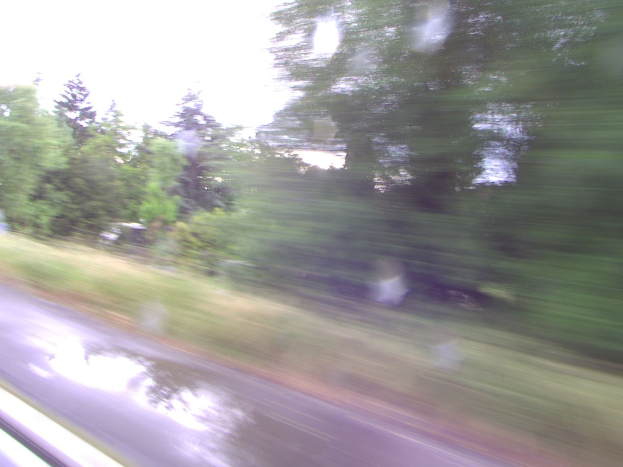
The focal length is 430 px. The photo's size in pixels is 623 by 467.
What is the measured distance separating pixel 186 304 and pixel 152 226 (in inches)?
718

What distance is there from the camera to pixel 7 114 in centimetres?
1759

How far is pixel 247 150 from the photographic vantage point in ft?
22.0

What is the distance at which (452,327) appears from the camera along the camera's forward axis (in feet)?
15.2

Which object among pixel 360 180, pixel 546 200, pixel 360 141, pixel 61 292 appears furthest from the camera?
pixel 61 292

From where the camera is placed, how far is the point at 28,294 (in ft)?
22.4

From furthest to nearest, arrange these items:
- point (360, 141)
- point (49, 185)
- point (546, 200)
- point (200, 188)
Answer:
point (200, 188)
point (49, 185)
point (360, 141)
point (546, 200)

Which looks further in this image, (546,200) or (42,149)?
(42,149)

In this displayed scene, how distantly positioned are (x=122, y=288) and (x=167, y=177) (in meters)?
16.1

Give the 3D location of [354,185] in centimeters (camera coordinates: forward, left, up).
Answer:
(526, -53, 56)

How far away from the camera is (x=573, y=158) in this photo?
3125mm

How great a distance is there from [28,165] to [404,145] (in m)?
16.0

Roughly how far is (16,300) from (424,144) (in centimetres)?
627

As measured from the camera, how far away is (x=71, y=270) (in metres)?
6.74

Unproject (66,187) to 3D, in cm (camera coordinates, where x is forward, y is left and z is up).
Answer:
(1836, 1064, 193)

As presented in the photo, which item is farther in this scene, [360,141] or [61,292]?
[61,292]

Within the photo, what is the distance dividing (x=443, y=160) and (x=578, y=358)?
2.23m

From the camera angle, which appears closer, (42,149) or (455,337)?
(455,337)

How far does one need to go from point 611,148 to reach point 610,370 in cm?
250

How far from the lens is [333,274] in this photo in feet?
16.5

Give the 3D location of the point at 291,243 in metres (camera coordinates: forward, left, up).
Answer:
(4.95, 0.23, -0.11)

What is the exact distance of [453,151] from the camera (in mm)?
4565

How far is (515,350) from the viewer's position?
4.08 m
